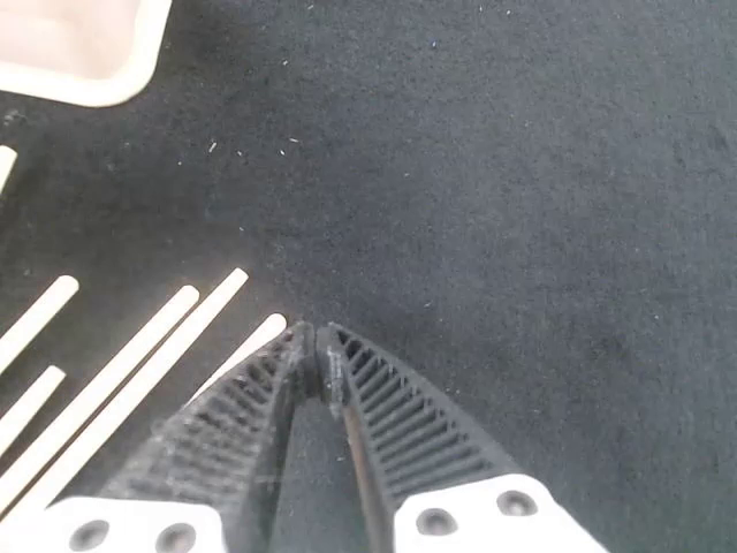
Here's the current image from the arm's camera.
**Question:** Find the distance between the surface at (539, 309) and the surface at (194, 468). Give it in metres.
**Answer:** 0.123

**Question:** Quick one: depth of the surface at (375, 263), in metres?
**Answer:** 0.167

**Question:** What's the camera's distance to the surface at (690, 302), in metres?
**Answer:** 0.181

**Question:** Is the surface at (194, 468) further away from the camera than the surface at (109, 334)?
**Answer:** No

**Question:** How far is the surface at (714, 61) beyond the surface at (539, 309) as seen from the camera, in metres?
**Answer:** 0.041

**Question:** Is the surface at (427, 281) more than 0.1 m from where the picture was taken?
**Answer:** Yes

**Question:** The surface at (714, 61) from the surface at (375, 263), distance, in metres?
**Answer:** 0.168

